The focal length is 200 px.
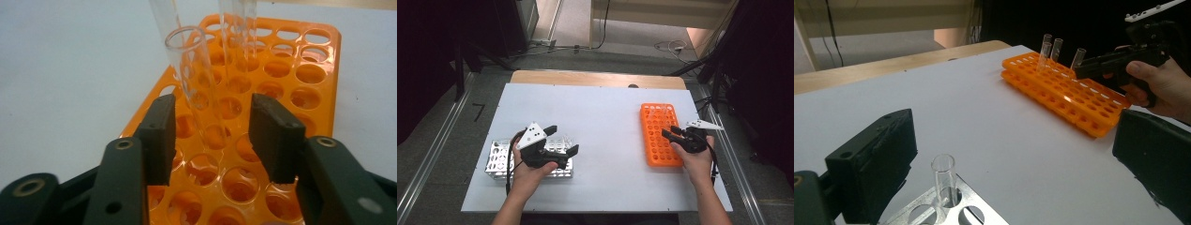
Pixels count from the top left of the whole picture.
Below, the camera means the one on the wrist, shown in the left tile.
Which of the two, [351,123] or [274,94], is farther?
[351,123]

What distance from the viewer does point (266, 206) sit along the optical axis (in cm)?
10.1

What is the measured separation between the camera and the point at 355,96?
0.186m

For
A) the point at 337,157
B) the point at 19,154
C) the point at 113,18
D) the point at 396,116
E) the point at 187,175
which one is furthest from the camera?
the point at 113,18

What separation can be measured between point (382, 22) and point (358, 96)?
127mm

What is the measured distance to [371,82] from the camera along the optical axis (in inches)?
7.57

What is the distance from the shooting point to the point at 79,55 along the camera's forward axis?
28.5 centimetres

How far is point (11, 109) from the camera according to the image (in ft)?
0.789

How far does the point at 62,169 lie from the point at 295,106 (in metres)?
0.201

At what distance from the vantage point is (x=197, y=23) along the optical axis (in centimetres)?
29.1

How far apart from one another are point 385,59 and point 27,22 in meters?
0.539

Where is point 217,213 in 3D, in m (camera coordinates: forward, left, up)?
(0.103, -0.010, -0.051)

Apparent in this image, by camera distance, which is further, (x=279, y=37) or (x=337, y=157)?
(x=279, y=37)

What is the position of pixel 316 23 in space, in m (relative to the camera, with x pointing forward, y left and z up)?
(0.175, -0.102, 0.077)

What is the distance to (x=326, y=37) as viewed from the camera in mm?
170

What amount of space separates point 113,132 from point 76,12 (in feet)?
0.961

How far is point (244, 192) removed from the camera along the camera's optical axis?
110 mm

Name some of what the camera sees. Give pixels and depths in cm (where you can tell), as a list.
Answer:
- orange rack [322,70]: 14.5 cm
- upright glass tube [199,89]
